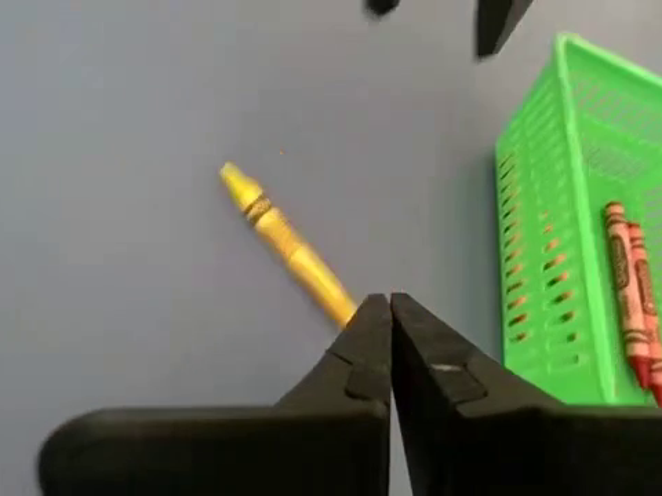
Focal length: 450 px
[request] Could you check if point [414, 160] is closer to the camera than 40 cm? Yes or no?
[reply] yes
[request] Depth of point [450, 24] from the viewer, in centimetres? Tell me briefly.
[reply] 25.5 cm, roughly.
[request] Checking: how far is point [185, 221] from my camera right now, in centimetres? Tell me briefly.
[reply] 15.8 cm.
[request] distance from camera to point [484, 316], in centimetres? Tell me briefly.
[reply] 18.3 cm, roughly.
